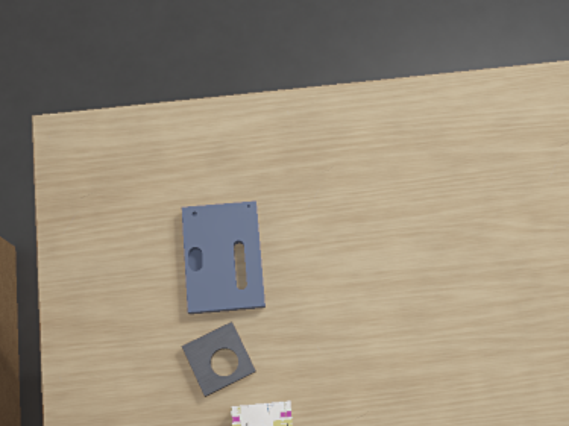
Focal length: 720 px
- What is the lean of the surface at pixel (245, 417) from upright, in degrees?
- 90 deg
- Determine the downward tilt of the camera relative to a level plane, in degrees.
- 73 deg
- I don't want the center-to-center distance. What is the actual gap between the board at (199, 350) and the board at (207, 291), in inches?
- 0.6 inches
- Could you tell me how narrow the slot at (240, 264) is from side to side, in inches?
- 0.6 inches
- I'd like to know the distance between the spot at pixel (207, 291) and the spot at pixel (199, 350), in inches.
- 3.0 inches
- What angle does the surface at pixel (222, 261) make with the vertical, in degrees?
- 90 deg
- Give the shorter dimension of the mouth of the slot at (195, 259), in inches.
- 0.7 inches
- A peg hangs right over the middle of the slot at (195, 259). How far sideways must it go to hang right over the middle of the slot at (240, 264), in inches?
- 2.3 inches
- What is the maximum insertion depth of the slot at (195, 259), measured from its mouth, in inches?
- 0.5 inches
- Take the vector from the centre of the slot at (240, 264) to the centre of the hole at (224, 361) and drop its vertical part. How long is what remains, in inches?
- 5.0 inches
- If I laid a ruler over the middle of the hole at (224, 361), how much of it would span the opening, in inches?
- 1.4 inches
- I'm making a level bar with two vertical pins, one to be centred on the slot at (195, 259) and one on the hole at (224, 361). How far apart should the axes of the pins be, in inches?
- 5.5 inches
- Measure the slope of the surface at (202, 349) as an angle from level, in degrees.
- 1 deg
